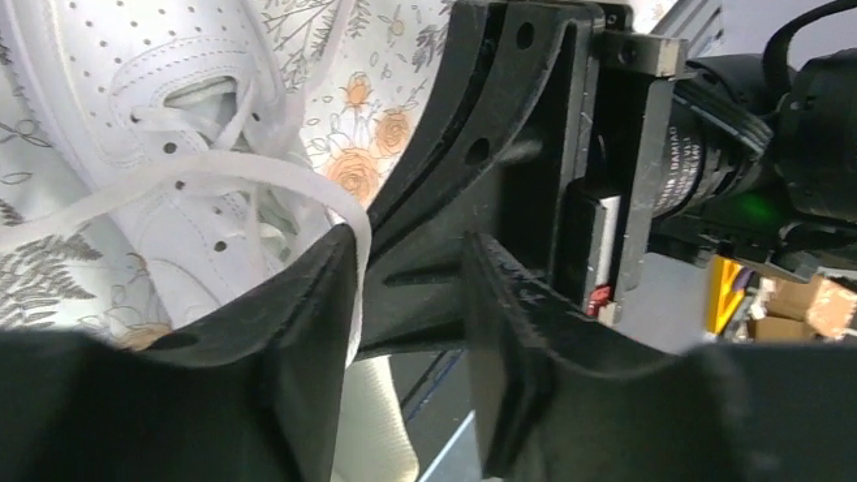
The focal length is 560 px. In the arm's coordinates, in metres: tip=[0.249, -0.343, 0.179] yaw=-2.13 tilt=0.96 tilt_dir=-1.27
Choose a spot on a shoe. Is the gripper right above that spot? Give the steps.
Shoe: pixel (166, 110)
Spot straight below the gripper: (388, 237)
Error right in the picture ≈ -0.030 m
Error up in the picture ≈ 0.032 m
Picture right, in the arm's axes = (cos(yaw), sin(yaw)) = (cos(-2.13), sin(-2.13)) = (-0.531, -0.848)
Picture up, in the arm's axes = (-sin(yaw), cos(yaw)) = (0.848, -0.531)
Move = error right × picture right + error up × picture up = -0.030 × (-0.531, -0.848) + 0.032 × (0.848, -0.531) = (0.043, 0.008) m
Goal = tip + move = (0.249, -0.343) + (0.043, 0.008) = (0.292, -0.335) m
Length of the move = √(0.043² + 0.008²) = 0.044 m
Lined up (within 0.02 m)? 0.044 ≥ 0.02, so no
